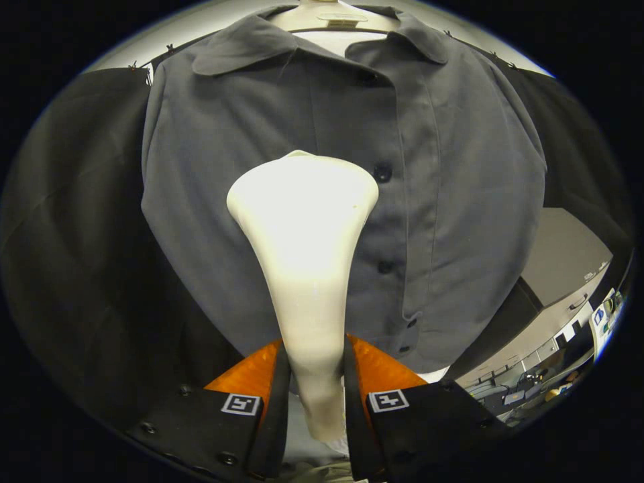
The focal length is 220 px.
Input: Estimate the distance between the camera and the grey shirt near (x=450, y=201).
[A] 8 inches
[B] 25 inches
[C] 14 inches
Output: A
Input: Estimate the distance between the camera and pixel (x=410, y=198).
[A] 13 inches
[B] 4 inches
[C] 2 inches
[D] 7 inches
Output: D
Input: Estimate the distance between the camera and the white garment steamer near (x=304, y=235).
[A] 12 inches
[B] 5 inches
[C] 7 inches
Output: B
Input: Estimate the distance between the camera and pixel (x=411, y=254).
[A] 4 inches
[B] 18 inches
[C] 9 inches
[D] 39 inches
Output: C
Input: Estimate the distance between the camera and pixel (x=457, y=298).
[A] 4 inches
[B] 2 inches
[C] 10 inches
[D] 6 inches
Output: C
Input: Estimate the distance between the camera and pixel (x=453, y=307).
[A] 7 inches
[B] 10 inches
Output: B
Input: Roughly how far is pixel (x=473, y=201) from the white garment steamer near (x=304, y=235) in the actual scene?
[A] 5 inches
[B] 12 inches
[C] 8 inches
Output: C
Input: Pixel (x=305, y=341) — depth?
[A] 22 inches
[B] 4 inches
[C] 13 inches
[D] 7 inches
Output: B
